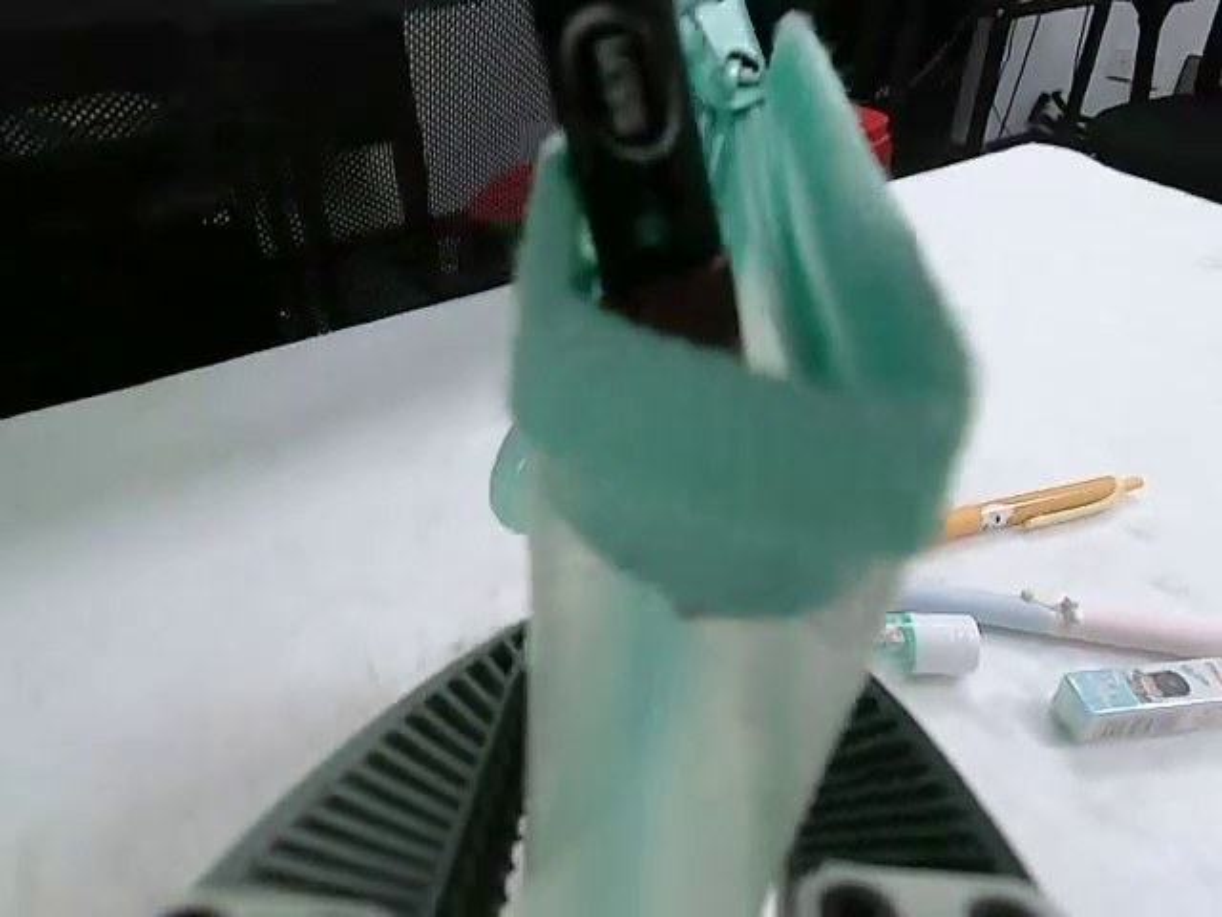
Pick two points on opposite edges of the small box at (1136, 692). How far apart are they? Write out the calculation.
Real span ≈ 2.1 cm
Edges: (1134, 666), (1141, 737)
Span in pixels = sqrt((1141 - 1134)^2 + (737 - 666)^2) = 71 px
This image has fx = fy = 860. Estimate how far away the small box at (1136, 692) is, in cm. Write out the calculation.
Distance from the camera = focal length * real span / span in pixels = 860 * 2.1 / 71 = 25.4 cm
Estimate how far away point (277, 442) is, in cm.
39.4
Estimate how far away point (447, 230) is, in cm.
58.3
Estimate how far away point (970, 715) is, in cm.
27.2
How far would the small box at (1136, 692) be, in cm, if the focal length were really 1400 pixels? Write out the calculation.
Distance from the camera = focal length * real span / span in pixels = 1400 * 2.1 / 71 = 41.4 cm
